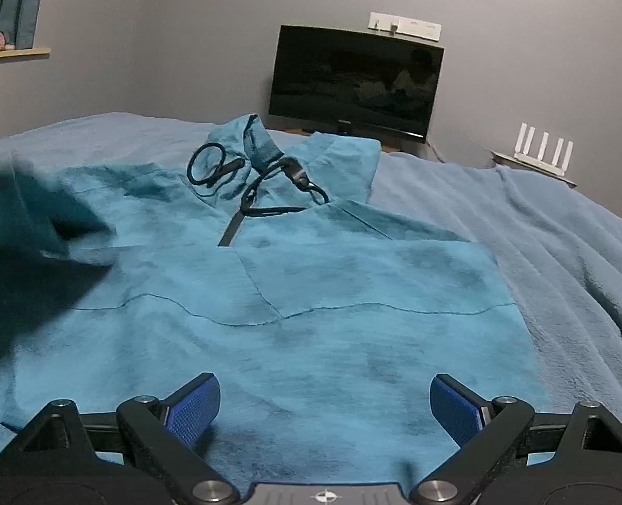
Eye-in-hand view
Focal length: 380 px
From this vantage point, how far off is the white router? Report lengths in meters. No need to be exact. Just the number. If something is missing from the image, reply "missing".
1.70
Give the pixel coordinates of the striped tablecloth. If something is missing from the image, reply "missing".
missing
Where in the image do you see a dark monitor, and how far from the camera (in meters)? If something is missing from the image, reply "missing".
(356, 81), 1.76 metres
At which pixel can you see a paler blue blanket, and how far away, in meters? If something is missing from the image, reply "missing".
(605, 289), 0.37 metres
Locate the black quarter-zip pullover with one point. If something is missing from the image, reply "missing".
missing
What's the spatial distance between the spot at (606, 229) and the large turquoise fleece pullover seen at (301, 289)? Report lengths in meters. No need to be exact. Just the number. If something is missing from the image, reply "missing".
0.58
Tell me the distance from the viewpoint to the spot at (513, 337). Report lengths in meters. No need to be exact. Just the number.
0.28
